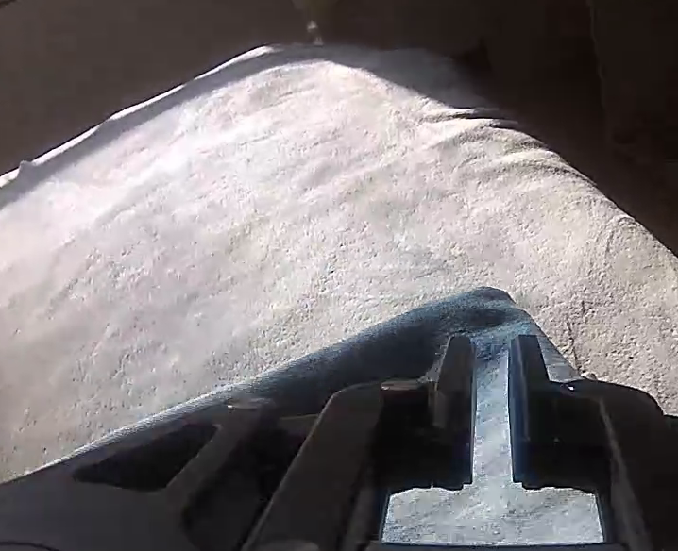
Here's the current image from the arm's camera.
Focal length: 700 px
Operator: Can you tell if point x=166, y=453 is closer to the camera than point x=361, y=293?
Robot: yes
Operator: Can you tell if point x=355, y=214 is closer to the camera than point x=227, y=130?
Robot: yes
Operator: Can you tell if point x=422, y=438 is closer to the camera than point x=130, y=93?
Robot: yes
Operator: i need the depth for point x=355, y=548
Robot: It's 0.067 m away.
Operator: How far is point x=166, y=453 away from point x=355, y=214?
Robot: Just about 0.452 m.
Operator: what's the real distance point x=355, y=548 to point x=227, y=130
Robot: 0.671 m or so.
